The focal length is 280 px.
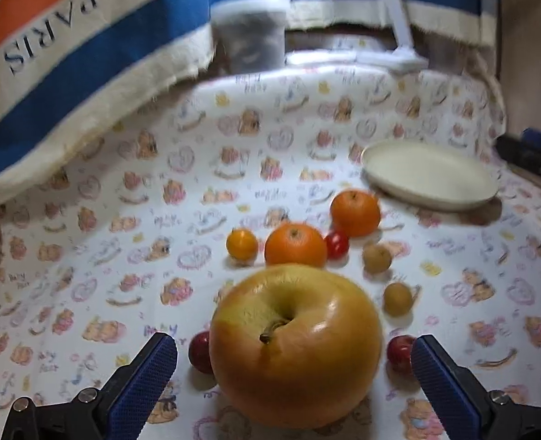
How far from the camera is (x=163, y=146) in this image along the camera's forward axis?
1.068 ft

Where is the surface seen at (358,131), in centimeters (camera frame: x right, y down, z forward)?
(12.6, -13.4, 38.7)

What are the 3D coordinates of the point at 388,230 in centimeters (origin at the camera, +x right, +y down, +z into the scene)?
(11.7, 0.9, 26.2)

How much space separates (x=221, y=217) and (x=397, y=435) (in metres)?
0.275

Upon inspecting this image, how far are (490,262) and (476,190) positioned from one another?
0.143 metres

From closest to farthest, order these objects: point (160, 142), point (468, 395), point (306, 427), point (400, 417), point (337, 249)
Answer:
point (468, 395)
point (306, 427)
point (400, 417)
point (337, 249)
point (160, 142)

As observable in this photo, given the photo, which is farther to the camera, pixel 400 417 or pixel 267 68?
pixel 267 68

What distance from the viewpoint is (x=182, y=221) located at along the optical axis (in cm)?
32.5

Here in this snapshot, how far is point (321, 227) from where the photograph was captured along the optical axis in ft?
0.920

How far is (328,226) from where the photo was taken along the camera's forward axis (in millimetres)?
279

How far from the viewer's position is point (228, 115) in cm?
32.8

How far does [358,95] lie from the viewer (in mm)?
357

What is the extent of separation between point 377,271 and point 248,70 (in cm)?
28.6

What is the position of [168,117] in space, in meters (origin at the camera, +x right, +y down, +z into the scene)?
(-0.123, -0.126, 0.309)

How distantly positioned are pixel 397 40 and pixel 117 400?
0.558 metres

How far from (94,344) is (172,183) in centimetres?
22.2

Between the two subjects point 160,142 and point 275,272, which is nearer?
point 275,272

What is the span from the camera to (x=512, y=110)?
0.366 m

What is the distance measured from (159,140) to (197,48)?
0.121m

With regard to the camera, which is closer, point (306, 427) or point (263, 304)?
point (306, 427)

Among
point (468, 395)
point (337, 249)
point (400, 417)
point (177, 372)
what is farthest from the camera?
point (337, 249)

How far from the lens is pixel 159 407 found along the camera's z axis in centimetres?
14.2

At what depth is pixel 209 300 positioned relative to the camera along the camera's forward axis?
21.8cm
